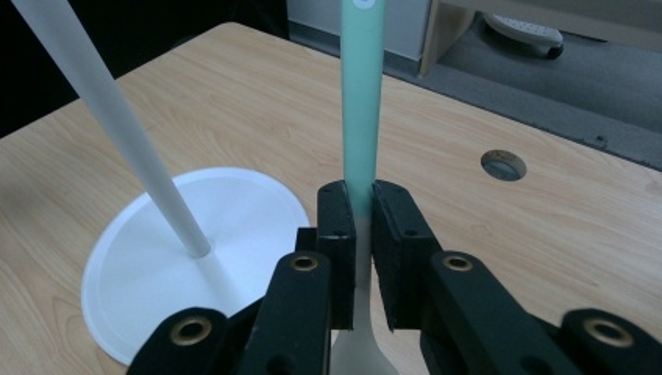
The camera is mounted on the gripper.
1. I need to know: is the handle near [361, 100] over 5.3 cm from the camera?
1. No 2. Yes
2
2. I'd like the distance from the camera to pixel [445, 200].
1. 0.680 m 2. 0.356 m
2
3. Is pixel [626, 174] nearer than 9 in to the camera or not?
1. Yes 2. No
2
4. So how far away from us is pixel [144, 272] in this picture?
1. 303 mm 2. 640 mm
1
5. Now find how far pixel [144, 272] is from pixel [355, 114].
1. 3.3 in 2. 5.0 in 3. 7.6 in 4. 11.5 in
4
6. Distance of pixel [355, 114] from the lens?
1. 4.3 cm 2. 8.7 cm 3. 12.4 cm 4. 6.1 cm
2
